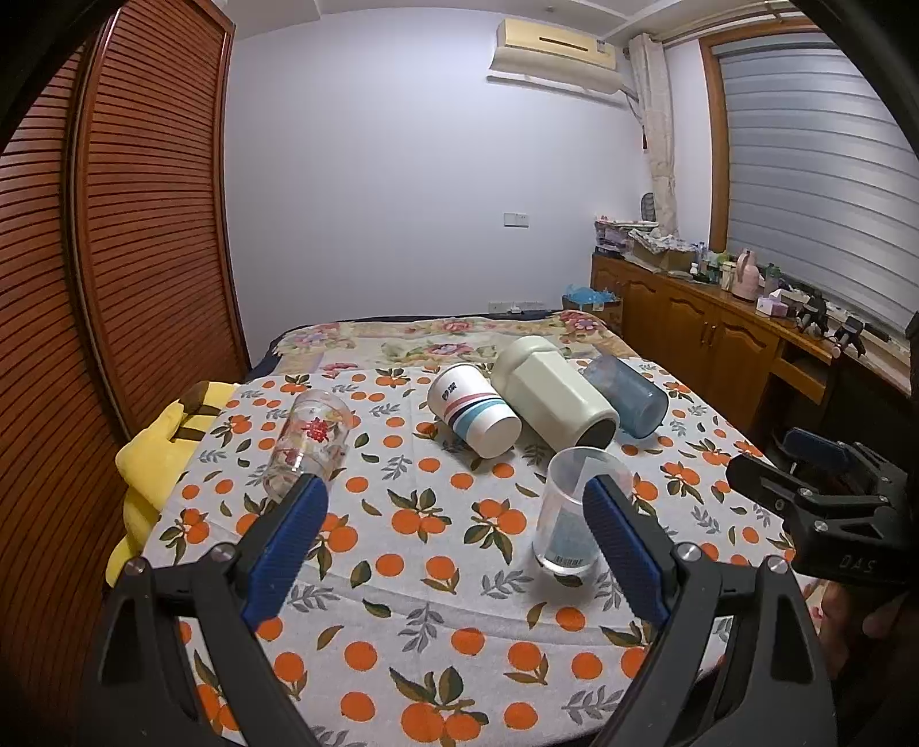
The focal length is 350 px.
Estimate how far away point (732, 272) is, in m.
1.31
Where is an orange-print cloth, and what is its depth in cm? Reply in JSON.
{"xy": [423, 626], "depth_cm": 18.7}
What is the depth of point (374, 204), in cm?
190.8
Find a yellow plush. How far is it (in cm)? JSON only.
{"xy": [170, 455], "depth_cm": 41.3}
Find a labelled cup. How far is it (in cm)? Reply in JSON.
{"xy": [566, 548], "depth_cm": 20.9}
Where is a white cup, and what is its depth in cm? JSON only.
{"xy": [464, 400], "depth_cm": 34.0}
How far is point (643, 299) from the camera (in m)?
1.81
